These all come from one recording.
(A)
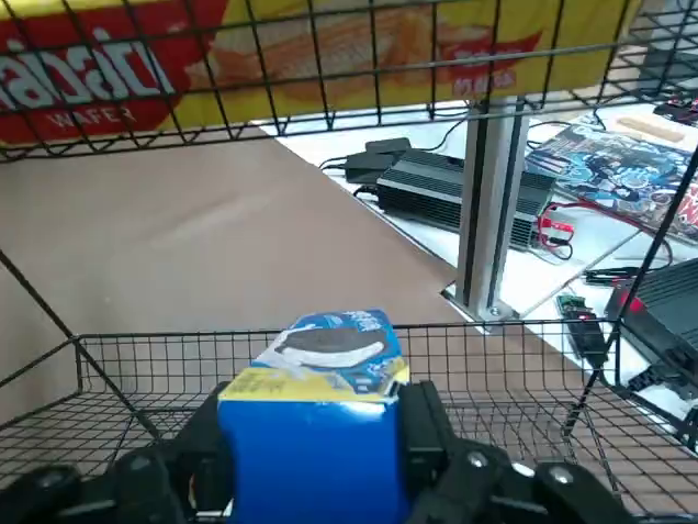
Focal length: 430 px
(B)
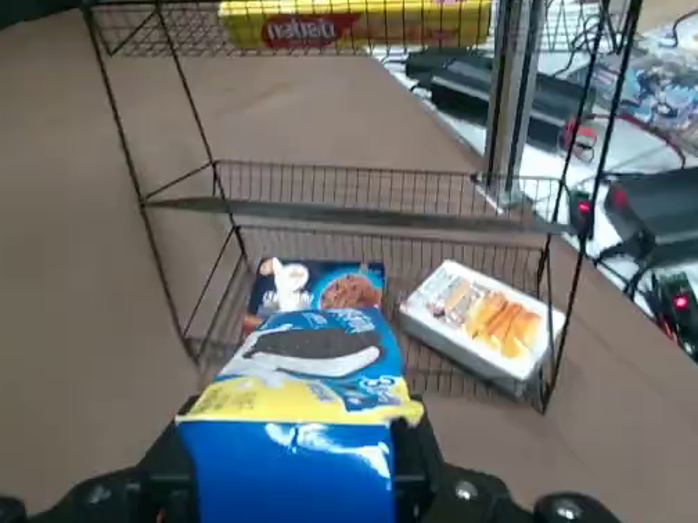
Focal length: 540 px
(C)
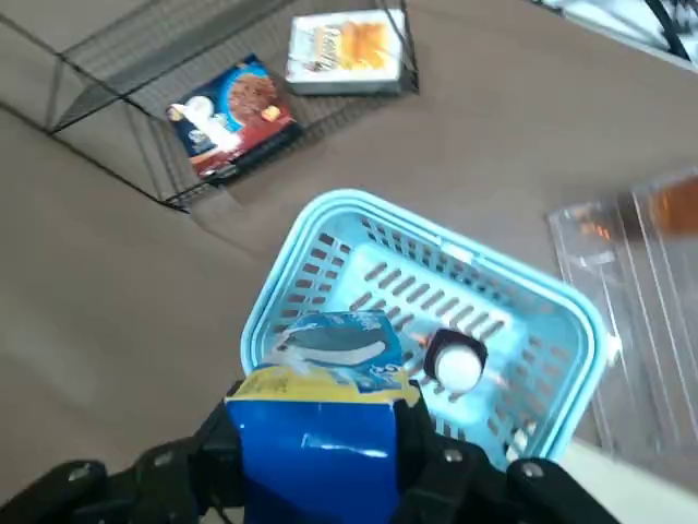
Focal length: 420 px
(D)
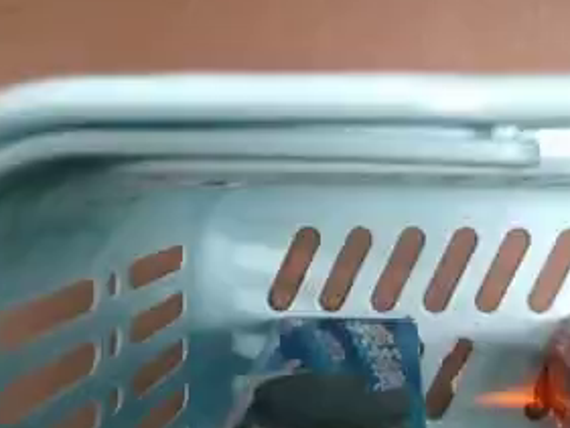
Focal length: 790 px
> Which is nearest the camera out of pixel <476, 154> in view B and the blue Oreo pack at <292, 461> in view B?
the blue Oreo pack at <292, 461> in view B
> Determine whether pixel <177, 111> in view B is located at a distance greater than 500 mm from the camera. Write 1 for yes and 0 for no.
1
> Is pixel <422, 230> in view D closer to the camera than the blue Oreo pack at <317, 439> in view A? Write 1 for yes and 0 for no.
0
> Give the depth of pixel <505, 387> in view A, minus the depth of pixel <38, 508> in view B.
-124 mm
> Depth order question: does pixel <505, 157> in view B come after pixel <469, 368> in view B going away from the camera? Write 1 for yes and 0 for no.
1
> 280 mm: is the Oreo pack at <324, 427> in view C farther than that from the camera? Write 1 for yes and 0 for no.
0
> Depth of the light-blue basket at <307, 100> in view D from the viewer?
around 149 mm
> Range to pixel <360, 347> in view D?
around 282 mm
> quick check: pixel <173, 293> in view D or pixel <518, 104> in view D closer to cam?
pixel <518, 104> in view D
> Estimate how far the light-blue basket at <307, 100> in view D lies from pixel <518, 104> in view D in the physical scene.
around 39 mm
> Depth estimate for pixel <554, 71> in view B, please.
around 986 mm
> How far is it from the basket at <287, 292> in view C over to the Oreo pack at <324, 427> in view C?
around 347 mm
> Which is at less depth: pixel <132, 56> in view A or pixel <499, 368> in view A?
pixel <132, 56> in view A
